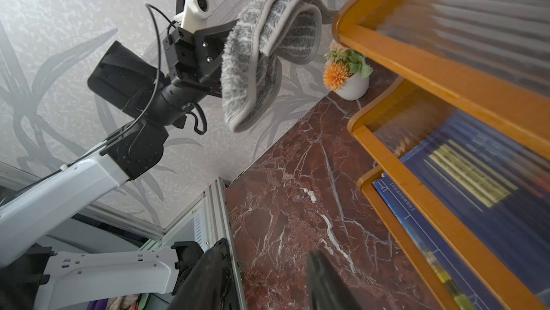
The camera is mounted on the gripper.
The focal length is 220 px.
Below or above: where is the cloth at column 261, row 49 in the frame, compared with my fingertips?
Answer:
Above
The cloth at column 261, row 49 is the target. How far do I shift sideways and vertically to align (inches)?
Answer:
Left 0.1 in and up 2.4 in
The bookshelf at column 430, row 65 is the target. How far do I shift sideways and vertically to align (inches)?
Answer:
Right 4.5 in and up 2.4 in
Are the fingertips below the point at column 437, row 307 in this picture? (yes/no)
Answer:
No
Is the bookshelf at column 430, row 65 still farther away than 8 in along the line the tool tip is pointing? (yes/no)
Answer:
No
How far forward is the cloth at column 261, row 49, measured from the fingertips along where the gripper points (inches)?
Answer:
6.6 in
